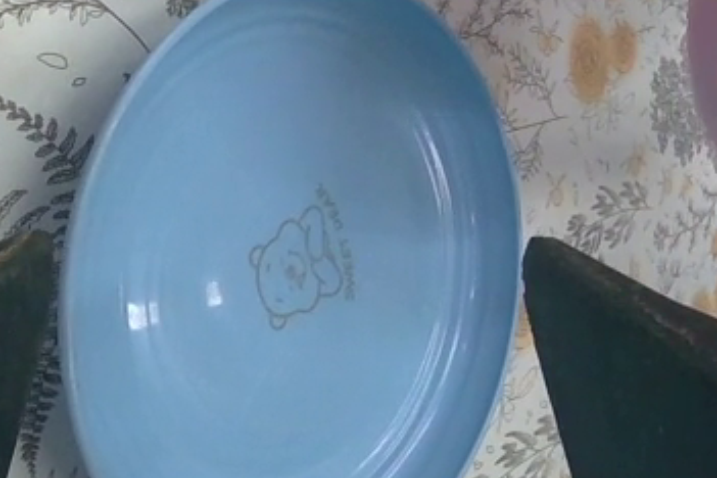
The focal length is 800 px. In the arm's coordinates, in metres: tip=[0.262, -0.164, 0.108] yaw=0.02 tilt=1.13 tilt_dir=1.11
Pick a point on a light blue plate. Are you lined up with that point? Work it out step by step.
Light blue plate: at (293, 295)
Going straight down, the gripper lands at: (91, 238)
Error right in the image ≈ 0.086 m
Error up in the image ≈ -0.022 m
Image right, in the arm's axes = (cos(yaw), sin(yaw)) = (cos(0.02), sin(0.02)) = (1.000, 0.020)
Image up, in the arm's axes = (-sin(yaw), cos(yaw)) = (-0.020, 1.000)
Move = error right × image right + error up × image up = 0.086 × (1.000, 0.020) + (-0.022) × (-0.020, 1.000) = (0.086, -0.020) m
Target = tip + move = (0.262, -0.164) + (0.086, -0.020) = (0.348, -0.184) m
Distance to move = √(0.086² + (-0.020)²) = 0.088 m
Lined up (within 0.02 m)? 0.088 ≥ 0.02, so no
